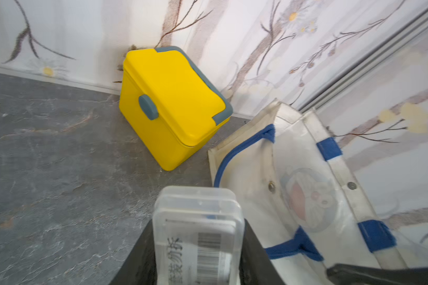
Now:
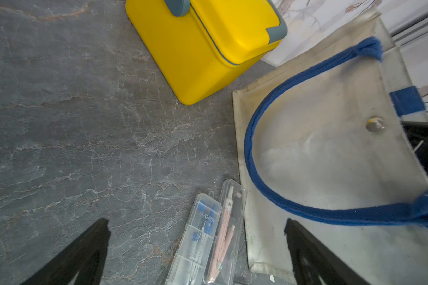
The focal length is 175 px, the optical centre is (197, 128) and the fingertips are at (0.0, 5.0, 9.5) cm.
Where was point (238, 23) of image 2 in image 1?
[188, 122]
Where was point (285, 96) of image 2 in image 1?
[235, 160]
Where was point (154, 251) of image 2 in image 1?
out of view
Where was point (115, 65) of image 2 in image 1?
[112, 152]
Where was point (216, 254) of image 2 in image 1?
out of view
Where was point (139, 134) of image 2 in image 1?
[131, 203]
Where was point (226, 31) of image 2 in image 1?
[181, 129]
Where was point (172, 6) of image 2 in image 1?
[147, 114]
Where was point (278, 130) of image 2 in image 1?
[233, 186]
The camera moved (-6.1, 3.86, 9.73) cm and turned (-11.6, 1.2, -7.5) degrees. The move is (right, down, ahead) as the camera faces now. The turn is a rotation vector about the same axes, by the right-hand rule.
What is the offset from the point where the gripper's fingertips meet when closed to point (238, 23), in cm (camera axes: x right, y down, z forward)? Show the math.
In image 1: (188, 122)
Lens distortion: small, but non-square pixels can throw off triangulation
Estimated depth ≈ 19.6 cm
Right of the camera ≈ 4.6 cm
Down from the camera ≈ -11.0 cm
From the fingertips = (right, down, depth) - fingertips = (4.6, -11.0, 19.6) - (0.0, 5.0, 9.5) = (4.6, -16.0, 10.1) cm
Would the fingertips close on that exact spot? no
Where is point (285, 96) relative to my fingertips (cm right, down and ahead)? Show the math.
In image 1: (235, 160)
Lens distortion: small
Without the rotation = (235, 160) rotated by (11.6, -1.2, 7.5) degrees = (228, 129)
Shift in x = 228 - 285 = -57 px
Pixels from centre = 228 - 197 = 31 px
Depth = (focal length × move right - pixels from centre × move ahead) / shift = (175 × (-6.1) - 31 × 9.73) / (-57) = (-1067.5 - 301.63) / (-57) = -1369.13 / (-57) = 24.0 cm
Right of the camera ≈ 12.1 cm
Down from the camera ≈ -4.0 cm
From the fingertips = (right, down, depth) - fingertips = (12.1, -4.0, 24.0) - (0.0, 5.0, 9.5) = (12.1, -9.0, 14.5) cm
Would the fingertips close on that exact spot? no
